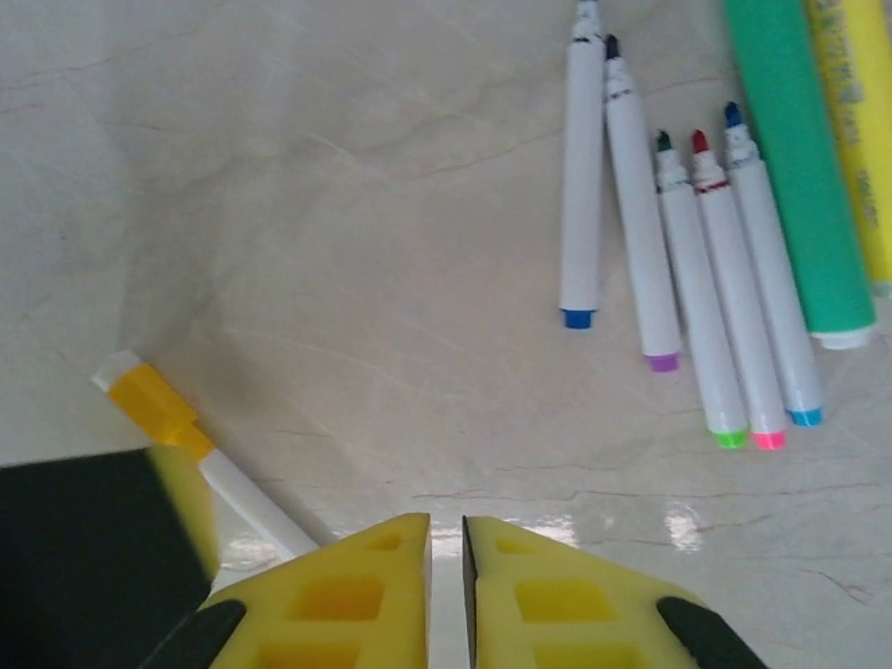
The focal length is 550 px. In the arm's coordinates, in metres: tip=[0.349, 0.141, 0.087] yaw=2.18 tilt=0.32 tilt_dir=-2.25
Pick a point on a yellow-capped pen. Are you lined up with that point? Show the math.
Yellow-capped pen: pixel (154, 404)
Going straight down, the gripper lands at: (469, 414)
Offset right in the picture ~ -0.098 m
Offset up in the picture ~ 0.003 m
Picture right, in the arm's axes = (cos(yaw), sin(yaw)) = (cos(2.18), sin(2.18)) = (-0.572, 0.820)
Picture up, in the arm's axes = (-sin(yaw), cos(yaw)) = (-0.820, -0.572)
Move = offset right * picture right + offset up * picture up = -0.098 * (-0.572, 0.820) + 0.003 * (-0.820, -0.572) = (0.054, -0.082) m
Target = tip + move = (0.349, 0.141) + (0.054, -0.082) = (0.403, 0.059) m
Distance to move = sqrt(0.054**2 + (-0.082)**2) = 0.098 m
Lined up (within 0.02 m)? 0.098 >= 0.02, so no
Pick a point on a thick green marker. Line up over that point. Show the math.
Thick green marker: pixel (796, 166)
Going straight down, the gripper lands at: (469, 414)
Offset right in the picture ~ 0.081 m
Offset up in the picture ~ 0.068 m
Picture right, in the arm's axes = (cos(yaw), sin(yaw)) = (cos(2.18), sin(2.18)) = (-0.572, 0.820)
Picture up, in the arm's axes = (-sin(yaw), cos(yaw)) = (-0.820, -0.572)
Move = offset right * picture right + offset up * picture up = 0.081 * (-0.572, 0.820) + 0.068 * (-0.820, -0.572) = (-0.102, 0.028) m
Target = tip + move = (0.349, 0.141) + (-0.102, 0.028) = (0.247, 0.169) m
Distance to move = sqrt((-0.102)**2 + 0.028**2) = 0.106 m
Lined up before moving (within 0.02 m)? 0.106 >= 0.02, so no
